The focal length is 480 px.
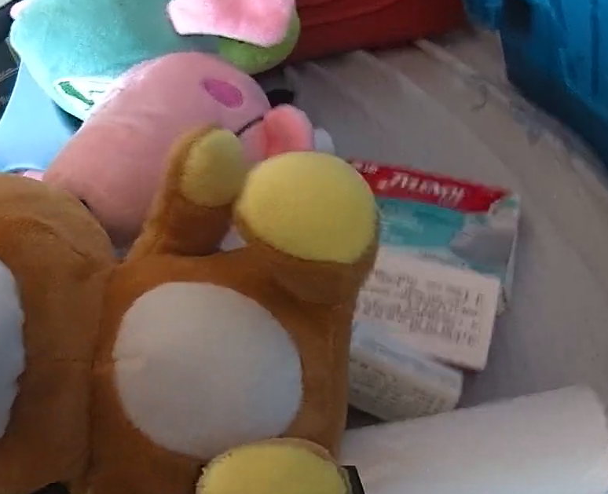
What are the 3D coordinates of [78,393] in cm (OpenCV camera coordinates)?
(-5.3, 3.2, 10.1)

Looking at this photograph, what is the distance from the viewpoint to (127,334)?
10.6 centimetres

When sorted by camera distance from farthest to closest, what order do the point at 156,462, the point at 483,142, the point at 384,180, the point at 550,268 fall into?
the point at 483,142
the point at 384,180
the point at 550,268
the point at 156,462

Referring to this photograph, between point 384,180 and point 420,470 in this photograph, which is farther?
point 384,180

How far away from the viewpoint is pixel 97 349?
106mm

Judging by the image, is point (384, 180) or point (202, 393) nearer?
point (202, 393)

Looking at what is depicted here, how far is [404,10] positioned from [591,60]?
0.802ft

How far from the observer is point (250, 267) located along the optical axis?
4.50 inches

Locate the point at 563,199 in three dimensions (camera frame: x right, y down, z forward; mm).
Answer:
(145, -33, 245)

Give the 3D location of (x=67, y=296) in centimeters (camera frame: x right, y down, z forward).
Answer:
(-5.5, 1.0, 10.4)

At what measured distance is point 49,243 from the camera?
4.11 inches

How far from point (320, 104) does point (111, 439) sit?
318 millimetres

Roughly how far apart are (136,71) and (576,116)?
254mm

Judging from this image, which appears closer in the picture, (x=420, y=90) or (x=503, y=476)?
(x=503, y=476)

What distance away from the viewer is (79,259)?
0.11m

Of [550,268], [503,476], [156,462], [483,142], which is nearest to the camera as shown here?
[156,462]

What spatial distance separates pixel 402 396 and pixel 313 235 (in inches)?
3.61

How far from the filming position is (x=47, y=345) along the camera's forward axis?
9.8 centimetres

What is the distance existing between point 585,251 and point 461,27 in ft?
0.97

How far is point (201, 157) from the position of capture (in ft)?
0.39

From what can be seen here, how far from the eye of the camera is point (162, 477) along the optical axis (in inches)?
4.00

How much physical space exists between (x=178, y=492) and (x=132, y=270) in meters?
0.06

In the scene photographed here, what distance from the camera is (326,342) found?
11.7 centimetres
